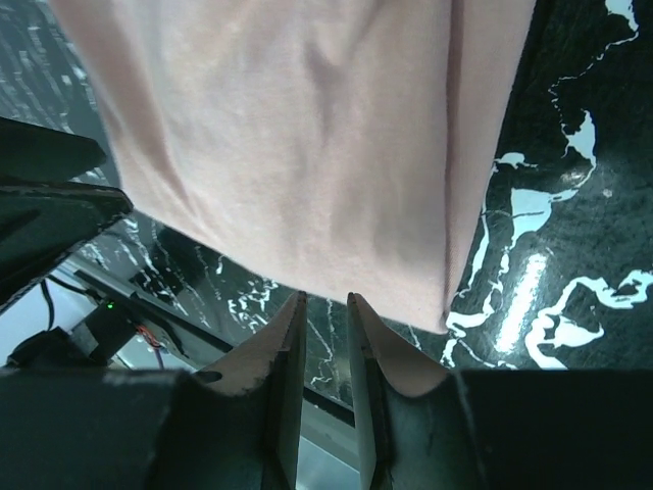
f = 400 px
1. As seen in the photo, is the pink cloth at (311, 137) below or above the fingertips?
above
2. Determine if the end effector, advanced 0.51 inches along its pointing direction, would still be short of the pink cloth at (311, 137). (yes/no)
yes
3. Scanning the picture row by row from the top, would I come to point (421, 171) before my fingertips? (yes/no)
yes
